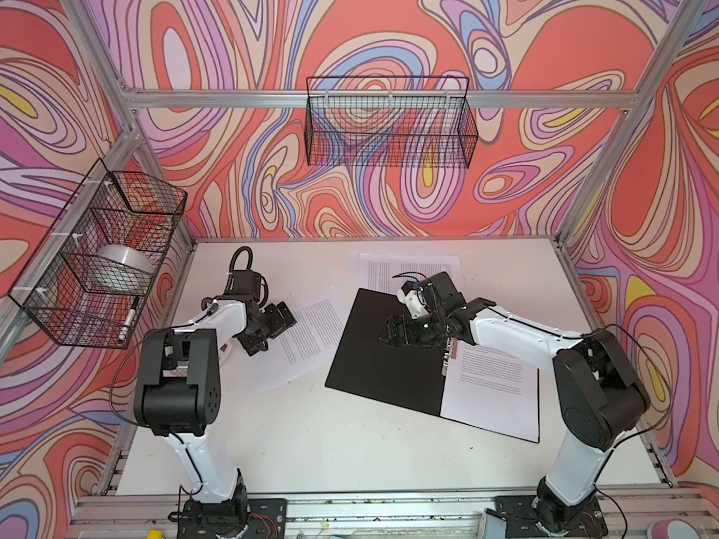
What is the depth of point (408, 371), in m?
0.948
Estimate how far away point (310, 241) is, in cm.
127.7
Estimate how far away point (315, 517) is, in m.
0.763
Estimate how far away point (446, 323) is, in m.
0.711
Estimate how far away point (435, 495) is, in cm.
78.1
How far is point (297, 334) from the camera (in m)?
1.016
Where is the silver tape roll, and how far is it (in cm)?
(127, 268), 70.8 cm
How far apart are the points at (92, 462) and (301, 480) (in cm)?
53.7
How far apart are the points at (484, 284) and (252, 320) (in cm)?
68.2
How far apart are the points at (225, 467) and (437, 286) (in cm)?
48.3
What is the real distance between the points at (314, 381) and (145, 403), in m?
0.477
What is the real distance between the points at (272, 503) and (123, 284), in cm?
51.0
